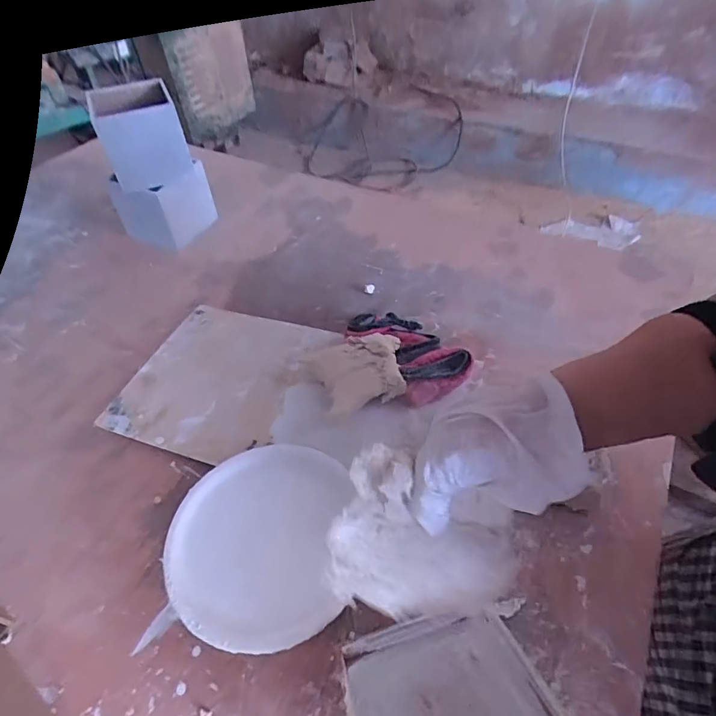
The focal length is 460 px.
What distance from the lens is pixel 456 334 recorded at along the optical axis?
2.051 feet

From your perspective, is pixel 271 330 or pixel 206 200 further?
pixel 206 200

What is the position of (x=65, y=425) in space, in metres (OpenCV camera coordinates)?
(-0.346, 0.080, 0.549)

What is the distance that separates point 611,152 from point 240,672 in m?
2.097

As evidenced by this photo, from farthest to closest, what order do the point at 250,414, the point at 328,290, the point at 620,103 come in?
the point at 620,103 → the point at 328,290 → the point at 250,414

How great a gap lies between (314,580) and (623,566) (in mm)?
279

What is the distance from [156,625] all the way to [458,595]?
0.279m

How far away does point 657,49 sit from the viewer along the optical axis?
1.696 meters

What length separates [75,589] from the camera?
0.431 m

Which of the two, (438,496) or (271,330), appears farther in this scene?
(271,330)

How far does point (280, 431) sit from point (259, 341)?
0.505 ft

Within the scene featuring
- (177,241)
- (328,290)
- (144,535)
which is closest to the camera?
(144,535)

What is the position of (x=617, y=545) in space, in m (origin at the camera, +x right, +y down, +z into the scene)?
(0.241, 0.175, 0.433)

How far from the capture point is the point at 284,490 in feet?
1.415

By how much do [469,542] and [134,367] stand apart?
504 mm

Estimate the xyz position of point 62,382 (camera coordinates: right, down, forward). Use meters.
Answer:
(-0.378, 0.031, 0.594)

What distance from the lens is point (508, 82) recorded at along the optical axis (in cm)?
226.1

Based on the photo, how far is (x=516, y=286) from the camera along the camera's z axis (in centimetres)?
66.7

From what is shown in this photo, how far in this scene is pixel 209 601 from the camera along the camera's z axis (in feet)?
1.208

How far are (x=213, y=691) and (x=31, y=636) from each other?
0.174 m

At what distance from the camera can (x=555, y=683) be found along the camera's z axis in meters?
0.365

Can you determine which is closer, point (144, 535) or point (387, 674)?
point (387, 674)

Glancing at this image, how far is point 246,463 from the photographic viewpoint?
45.1 cm
